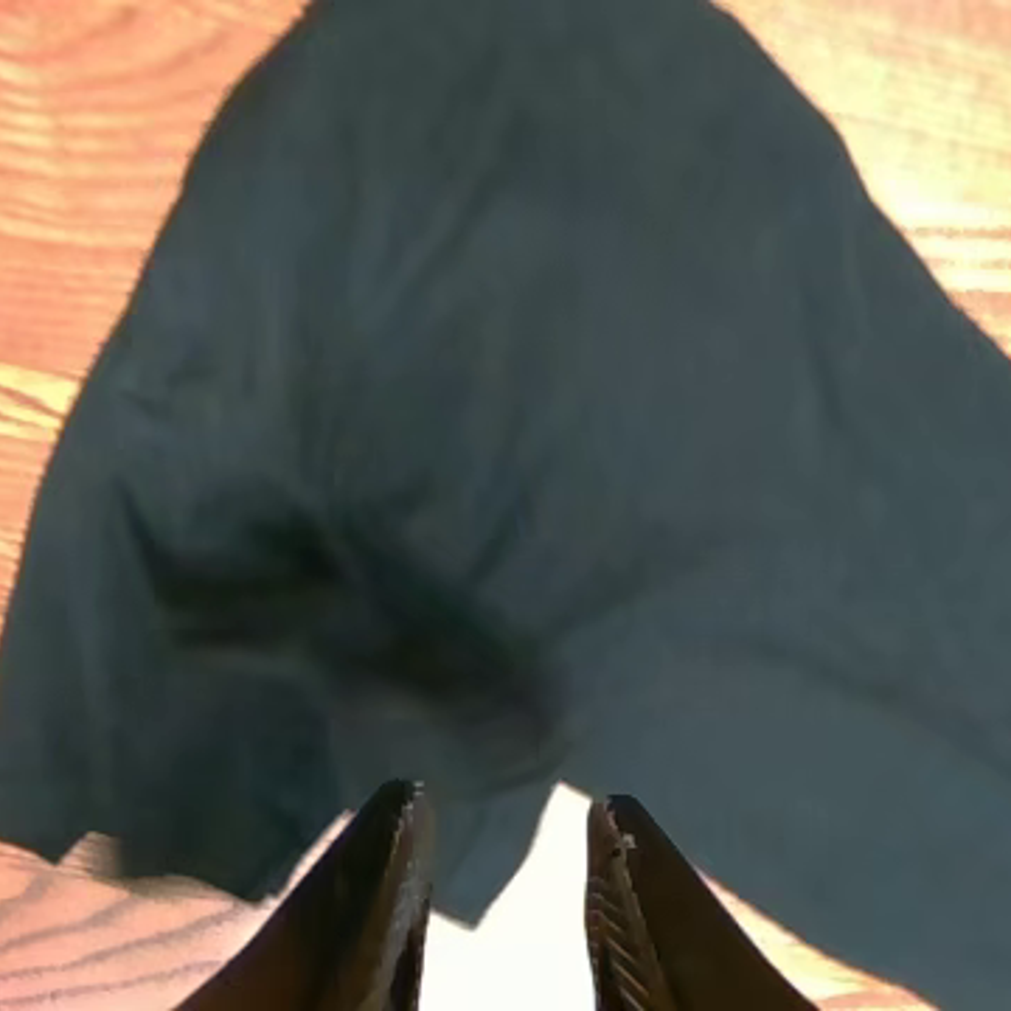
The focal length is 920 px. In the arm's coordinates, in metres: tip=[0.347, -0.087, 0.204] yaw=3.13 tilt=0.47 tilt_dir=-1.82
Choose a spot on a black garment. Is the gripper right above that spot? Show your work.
Black garment: pixel (565, 487)
Going straight down, the gripper lands at: (438, 605)
Offset right in the picture: about 0.043 m
Offset up in the picture: about 0.039 m
Picture right, in the arm's axes = (cos(yaw), sin(yaw)) = (cos(3.13), sin(3.13)) = (-1.000, 0.012)
Picture up, in the arm's axes = (-sin(yaw), cos(yaw)) = (-0.012, -1.000)
Move = offset right * picture right + offset up * picture up = 0.043 * (-1.000, 0.012) + 0.039 * (-0.012, -1.000) = (-0.043, -0.038) m
New position = tip + move = (0.347, -0.087) + (-0.043, -0.038) = (0.304, -0.125) m
Distance to move = sqrt((-0.043)^2 + (-0.038)^2) = 0.057 m
Lined up (within 0.02 m)? 0.057 >= 0.02, so no
